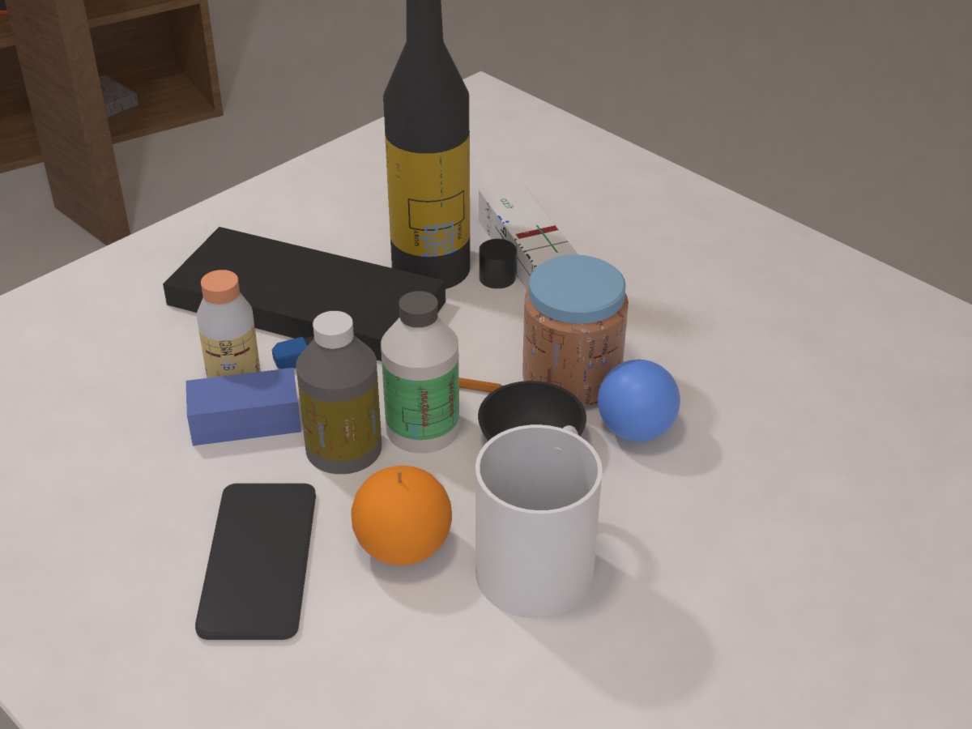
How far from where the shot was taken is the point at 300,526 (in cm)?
101.5

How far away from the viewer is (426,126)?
3.763ft

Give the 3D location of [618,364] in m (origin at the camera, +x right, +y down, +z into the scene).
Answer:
(0.112, 0.000, 1.122)

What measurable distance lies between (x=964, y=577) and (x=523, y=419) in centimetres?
36.6

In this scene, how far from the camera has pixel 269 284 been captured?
1.224m

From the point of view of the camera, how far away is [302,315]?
1.188m

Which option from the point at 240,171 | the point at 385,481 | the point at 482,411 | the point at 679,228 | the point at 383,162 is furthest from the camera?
the point at 240,171

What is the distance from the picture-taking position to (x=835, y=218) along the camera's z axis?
8.522 ft

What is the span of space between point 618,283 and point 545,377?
0.330ft

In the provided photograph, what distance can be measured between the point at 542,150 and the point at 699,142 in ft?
4.703

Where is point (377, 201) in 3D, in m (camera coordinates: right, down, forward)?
(-0.112, -0.169, 1.380)

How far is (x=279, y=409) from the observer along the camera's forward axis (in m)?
1.089

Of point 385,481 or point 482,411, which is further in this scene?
point 482,411

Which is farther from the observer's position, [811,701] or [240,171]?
[240,171]

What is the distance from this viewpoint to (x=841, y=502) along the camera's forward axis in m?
1.049

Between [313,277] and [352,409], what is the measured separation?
240 millimetres

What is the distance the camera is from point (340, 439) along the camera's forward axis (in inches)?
41.18

